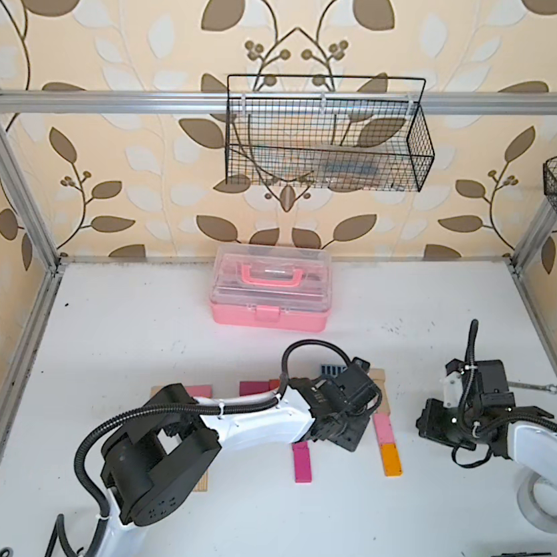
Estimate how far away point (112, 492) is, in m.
0.55
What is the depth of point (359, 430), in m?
0.83
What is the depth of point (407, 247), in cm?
123.9
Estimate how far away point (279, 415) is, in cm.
60.9
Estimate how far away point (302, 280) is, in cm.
102.6
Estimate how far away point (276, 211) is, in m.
1.15
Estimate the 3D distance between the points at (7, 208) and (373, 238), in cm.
84.7
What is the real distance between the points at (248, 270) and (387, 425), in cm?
41.9
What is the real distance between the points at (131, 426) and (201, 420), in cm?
7.7
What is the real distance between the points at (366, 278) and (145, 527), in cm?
84.7
